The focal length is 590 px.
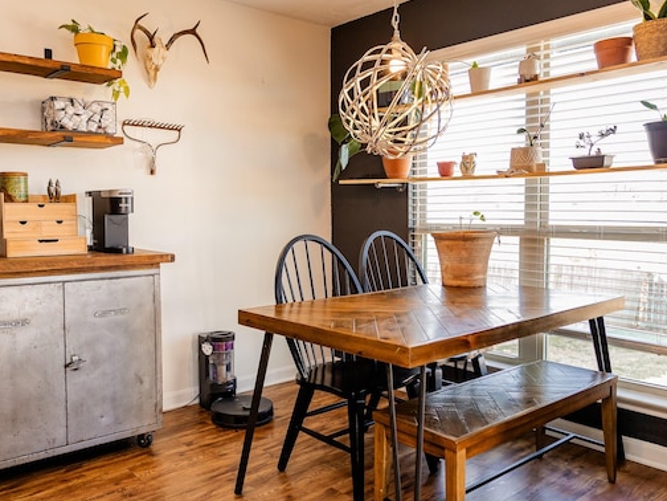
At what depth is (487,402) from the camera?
2.28 m

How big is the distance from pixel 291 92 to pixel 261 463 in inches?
96.0

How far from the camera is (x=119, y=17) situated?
10.3ft

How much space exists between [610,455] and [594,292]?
2.59 ft

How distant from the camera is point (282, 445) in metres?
2.87

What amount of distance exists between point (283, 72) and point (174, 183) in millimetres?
1144

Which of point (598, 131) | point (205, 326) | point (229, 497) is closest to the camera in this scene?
point (229, 497)

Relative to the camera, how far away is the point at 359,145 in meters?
3.72

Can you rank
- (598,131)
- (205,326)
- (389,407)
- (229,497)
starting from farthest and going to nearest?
1. (205,326)
2. (598,131)
3. (229,497)
4. (389,407)

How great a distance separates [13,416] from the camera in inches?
94.8

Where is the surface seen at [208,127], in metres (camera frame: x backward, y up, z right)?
(-3.56, 0.75, -0.77)

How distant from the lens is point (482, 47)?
3.36 m

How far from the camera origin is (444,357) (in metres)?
1.82

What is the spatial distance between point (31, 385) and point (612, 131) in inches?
110

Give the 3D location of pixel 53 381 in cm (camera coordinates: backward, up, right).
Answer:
(-251, -57, -122)

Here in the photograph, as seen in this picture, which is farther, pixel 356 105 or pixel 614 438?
pixel 614 438

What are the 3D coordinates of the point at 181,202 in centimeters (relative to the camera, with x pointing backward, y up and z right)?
(-346, 29, -91)

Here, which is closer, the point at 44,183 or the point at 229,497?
the point at 229,497

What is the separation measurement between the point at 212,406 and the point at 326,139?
6.67ft

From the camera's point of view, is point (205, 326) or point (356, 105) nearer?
point (356, 105)

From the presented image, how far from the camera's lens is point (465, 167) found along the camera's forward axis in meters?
3.28

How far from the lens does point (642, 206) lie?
281 centimetres

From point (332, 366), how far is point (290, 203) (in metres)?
1.66
